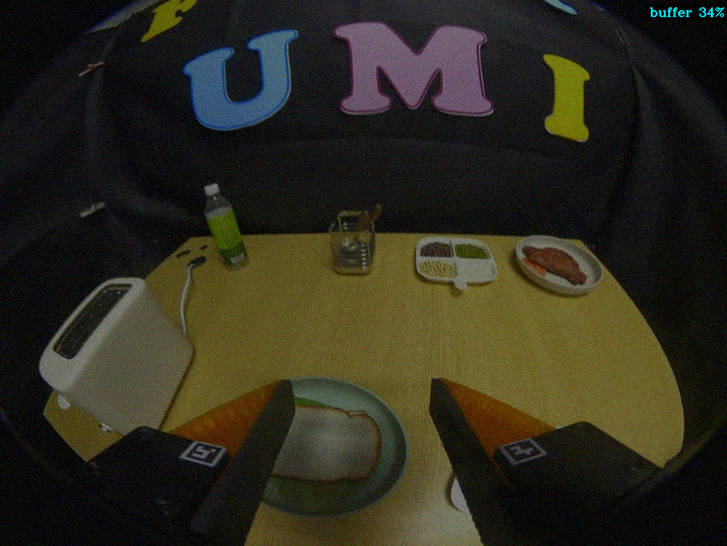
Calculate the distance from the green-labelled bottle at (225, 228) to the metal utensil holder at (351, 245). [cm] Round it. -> 28 cm
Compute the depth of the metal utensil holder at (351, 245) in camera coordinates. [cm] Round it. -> 51 cm
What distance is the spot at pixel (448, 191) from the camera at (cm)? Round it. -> 63 cm
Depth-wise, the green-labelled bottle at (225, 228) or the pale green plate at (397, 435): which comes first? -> The pale green plate
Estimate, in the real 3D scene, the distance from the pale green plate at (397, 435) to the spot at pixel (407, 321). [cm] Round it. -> 21 cm
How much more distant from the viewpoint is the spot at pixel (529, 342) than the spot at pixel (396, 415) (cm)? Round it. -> 9 cm
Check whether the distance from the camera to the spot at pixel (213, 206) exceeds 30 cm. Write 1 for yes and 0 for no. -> 1
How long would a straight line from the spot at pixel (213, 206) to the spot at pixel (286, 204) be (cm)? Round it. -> 22 cm
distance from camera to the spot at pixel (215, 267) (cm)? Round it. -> 61 cm
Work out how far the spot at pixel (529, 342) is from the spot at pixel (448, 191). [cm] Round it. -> 45 cm
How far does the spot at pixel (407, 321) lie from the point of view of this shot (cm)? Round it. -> 42 cm
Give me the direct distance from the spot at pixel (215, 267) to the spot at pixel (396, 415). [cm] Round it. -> 55 cm
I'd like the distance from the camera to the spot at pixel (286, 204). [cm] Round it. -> 70 cm
